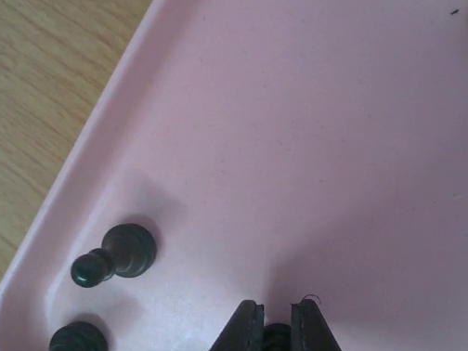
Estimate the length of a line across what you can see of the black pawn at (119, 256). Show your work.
True size ≈ 2.3 cm
Opposite edges: (85, 287), (148, 232)
Apparent size = √((148 − 85)² + (287 − 232)²) = 84 px
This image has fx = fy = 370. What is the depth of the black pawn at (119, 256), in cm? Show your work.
Depth = focal length × true size / apparent size = 370 × 2.3 / 84 = 10.1 cm
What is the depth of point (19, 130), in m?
0.112
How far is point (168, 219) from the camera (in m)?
0.104
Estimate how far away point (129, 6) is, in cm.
10.1
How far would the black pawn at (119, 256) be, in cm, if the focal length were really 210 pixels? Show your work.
Depth = focal length × true size / apparent size = 210 × 2.3 / 84 = 5.7 cm
